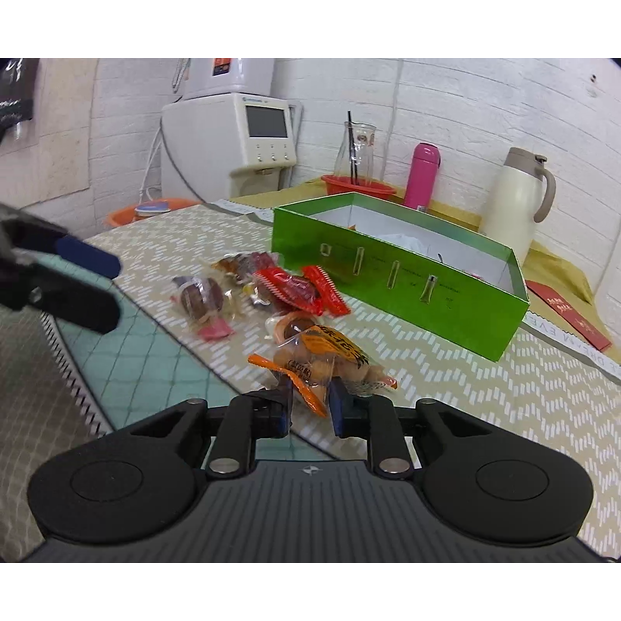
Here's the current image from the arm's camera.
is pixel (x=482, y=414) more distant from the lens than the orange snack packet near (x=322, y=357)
yep
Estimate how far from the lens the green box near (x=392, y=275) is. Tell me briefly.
About 26.4 cm.
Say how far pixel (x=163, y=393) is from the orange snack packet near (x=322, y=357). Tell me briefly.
My estimate is 11.0 cm.
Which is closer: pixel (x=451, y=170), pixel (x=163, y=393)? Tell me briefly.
Pixel (x=163, y=393) is closest.
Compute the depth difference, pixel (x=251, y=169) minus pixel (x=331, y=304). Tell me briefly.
The gap is 41.9 cm.
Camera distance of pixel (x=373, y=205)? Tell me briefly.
That's 44.8 cm.
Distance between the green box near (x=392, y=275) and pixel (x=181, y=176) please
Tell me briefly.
~84.2 cm
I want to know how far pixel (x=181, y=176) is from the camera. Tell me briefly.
I'd say 80.5 cm.
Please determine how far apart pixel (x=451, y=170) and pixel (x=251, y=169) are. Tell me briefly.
Looks like 51.8 cm.
